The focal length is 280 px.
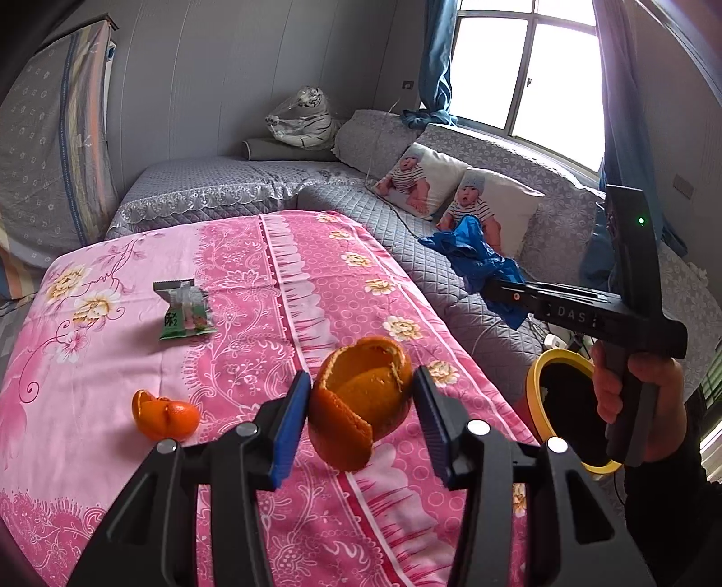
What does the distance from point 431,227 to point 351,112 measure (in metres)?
1.673

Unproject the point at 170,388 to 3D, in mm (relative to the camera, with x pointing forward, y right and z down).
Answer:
(234, -203, 86)

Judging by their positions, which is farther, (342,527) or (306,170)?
(306,170)

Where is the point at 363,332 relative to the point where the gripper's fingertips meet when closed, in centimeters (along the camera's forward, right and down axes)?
(21.5, 0.3, -0.3)

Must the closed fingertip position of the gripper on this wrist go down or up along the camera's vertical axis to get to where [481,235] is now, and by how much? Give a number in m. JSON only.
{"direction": "up", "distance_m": 0.100}

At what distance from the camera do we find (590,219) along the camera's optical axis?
808 mm

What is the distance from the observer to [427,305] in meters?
0.481

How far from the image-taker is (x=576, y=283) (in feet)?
2.831

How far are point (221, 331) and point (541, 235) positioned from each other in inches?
47.01

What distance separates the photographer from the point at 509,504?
45mm

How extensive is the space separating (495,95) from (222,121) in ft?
6.542

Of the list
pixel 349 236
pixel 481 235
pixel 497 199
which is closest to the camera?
pixel 481 235

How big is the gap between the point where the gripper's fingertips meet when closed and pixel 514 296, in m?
0.144

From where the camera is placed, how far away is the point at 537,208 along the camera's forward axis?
2.998 ft

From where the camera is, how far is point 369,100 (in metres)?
2.057

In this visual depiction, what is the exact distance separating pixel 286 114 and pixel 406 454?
212.4 cm

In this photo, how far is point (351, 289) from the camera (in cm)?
40.4

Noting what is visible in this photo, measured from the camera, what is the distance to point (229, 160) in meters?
1.599

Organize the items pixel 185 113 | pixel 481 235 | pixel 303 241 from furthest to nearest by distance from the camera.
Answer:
pixel 185 113
pixel 303 241
pixel 481 235

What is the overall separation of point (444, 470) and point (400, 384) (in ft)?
0.161

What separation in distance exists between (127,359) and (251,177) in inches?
50.64

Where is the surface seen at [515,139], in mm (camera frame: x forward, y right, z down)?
(1361, 1002, -1095)

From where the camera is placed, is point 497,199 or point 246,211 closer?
point 497,199

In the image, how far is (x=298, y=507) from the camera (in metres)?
0.178

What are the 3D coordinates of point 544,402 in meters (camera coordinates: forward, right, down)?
(0.445, 0.366, 0.191)

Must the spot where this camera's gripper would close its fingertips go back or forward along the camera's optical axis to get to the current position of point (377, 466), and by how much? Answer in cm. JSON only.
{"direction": "forward", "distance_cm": 8.7}

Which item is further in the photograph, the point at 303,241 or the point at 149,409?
the point at 303,241
